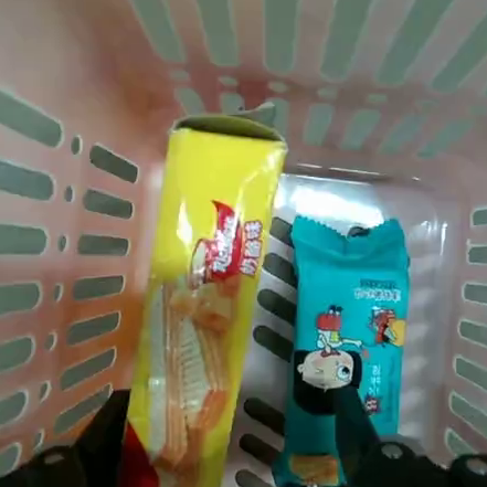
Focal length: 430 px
the pink basket at <7, 214> separation from fingertips: 3.8 in.
